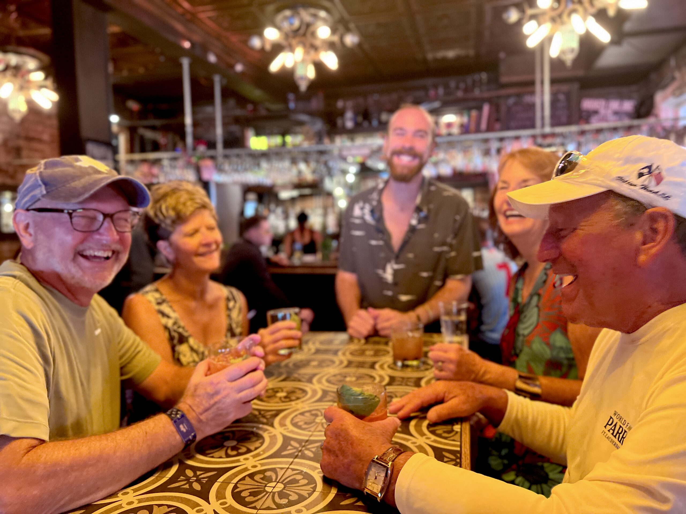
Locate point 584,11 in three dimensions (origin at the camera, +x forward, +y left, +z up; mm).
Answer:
(3455, -1779, 1814)

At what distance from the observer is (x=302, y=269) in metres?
5.07

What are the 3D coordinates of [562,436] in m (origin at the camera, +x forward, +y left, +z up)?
(1.33, -0.63, -0.51)

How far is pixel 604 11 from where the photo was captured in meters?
4.57

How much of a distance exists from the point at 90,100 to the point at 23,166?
3643mm

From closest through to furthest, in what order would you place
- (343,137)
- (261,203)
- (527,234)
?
1. (527,234)
2. (343,137)
3. (261,203)

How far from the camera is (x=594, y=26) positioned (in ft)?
11.5

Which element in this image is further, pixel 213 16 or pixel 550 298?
pixel 213 16

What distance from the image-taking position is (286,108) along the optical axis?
7.58m

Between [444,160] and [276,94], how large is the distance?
11.6 feet

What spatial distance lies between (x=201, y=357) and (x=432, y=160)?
3.62 metres

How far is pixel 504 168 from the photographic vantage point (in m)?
1.95

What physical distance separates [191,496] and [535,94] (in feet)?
21.3

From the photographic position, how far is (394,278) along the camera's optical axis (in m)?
2.74

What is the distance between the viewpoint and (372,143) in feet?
16.0

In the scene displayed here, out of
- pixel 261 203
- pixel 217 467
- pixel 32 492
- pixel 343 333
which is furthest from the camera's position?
pixel 261 203

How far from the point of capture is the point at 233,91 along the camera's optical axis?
7461 mm

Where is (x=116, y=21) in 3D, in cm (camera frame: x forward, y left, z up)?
(408, 198, 206)

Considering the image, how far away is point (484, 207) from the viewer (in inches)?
297

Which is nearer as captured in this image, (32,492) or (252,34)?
(32,492)

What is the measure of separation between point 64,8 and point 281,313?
3.32m

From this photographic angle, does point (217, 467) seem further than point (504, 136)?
No

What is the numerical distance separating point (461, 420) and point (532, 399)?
1.05 ft
